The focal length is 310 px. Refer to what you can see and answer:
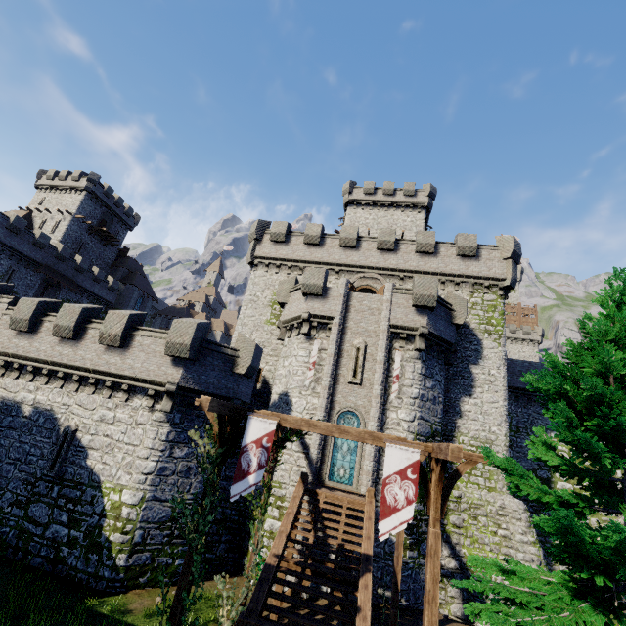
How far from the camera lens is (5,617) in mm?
10391

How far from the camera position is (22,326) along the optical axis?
57.0 feet

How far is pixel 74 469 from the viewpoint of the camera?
14.8 metres

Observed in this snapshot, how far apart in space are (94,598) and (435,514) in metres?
14.0

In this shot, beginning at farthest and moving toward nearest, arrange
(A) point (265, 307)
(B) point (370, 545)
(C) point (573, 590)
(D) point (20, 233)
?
(D) point (20, 233)
(A) point (265, 307)
(B) point (370, 545)
(C) point (573, 590)

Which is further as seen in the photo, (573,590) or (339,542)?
(339,542)

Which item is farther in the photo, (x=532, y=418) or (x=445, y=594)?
(x=532, y=418)

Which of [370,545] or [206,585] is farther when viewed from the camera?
[206,585]

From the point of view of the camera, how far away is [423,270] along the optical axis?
78.1ft

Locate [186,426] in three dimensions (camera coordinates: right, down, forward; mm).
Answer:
(-6311, 5677, 15594)

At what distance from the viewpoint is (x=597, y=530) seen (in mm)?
6176

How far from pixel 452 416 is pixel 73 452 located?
2111 cm

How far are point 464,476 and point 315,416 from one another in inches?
384

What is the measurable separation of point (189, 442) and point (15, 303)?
46.5 ft

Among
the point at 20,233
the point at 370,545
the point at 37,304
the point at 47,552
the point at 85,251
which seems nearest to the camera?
the point at 370,545

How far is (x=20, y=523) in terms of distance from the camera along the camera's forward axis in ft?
46.8

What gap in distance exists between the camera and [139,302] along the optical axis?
5603cm

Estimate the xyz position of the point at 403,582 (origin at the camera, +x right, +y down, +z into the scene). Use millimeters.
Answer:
(4275, 12732, 14789)

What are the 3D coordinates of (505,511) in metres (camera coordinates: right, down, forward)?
(10.68, 11.01, 17.39)

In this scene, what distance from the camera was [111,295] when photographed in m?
49.2

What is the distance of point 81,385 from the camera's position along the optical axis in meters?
16.4

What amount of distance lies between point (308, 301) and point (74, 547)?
53.4 ft

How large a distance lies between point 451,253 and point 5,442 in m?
29.6
